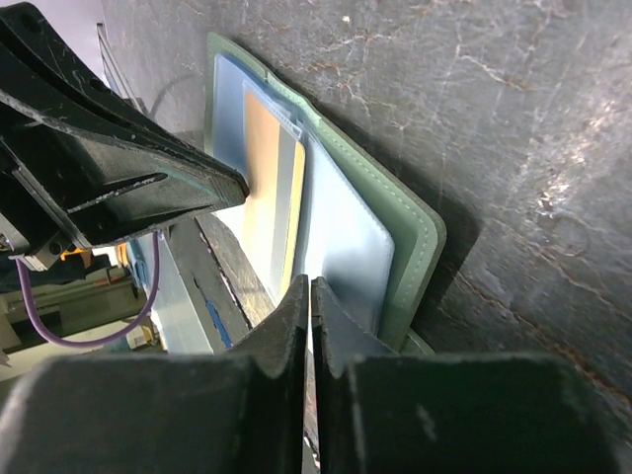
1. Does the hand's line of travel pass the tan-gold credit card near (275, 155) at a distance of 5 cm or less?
yes
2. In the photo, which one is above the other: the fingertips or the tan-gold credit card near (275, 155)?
the tan-gold credit card near (275, 155)
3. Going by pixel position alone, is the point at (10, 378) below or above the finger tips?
below
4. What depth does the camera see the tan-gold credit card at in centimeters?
roughly 15.4 cm
